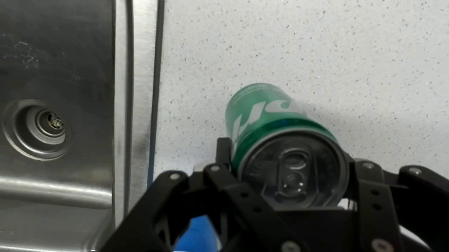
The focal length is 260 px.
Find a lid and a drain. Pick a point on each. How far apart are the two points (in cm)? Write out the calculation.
Lid: at (295, 170), depth ≈ 12.5 cm
Drain: at (38, 131), depth ≈ 44.4 cm
Gap across the image ≈ 35.8 cm
Depth gap = 44.4 − 12.5 = 31.9 cm
Total distance = √(gap across the image² + depth gap²) = √(35.8² + 31.9²) = 48.0 cm
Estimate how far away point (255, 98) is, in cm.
16.5
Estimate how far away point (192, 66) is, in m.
0.279
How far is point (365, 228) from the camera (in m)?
0.077
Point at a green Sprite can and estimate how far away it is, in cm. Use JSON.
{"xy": [289, 158], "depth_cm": 12.4}
